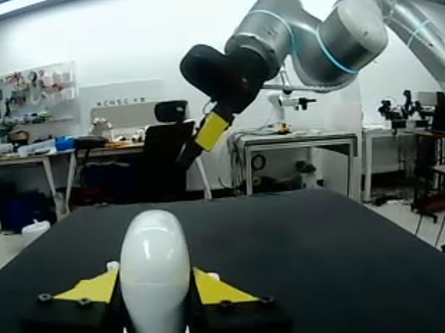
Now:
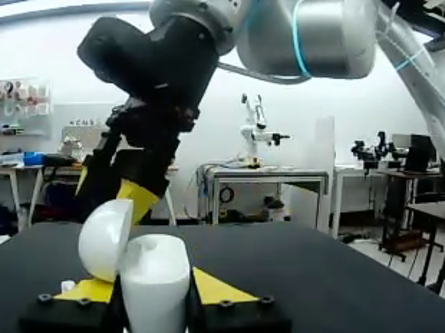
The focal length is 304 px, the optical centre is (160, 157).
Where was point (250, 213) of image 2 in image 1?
[283, 178]
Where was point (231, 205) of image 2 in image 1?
[264, 172]
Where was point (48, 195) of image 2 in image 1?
[83, 178]
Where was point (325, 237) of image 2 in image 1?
[353, 205]
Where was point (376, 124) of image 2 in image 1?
[402, 81]
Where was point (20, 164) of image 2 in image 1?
[53, 150]
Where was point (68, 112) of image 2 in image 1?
[94, 94]
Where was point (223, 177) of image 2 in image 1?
[253, 145]
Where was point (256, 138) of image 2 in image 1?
[283, 103]
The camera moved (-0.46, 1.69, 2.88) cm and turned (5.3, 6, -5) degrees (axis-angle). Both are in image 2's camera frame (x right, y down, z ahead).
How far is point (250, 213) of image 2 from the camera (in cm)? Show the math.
In image 1: (283, 178)
Lens distortion: too large to triangulate
Depth by eye ≈ 315.7 cm
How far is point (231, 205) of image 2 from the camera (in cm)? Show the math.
In image 1: (264, 172)
Lens distortion: too large to triangulate
Depth by eye ≈ 312.5 cm
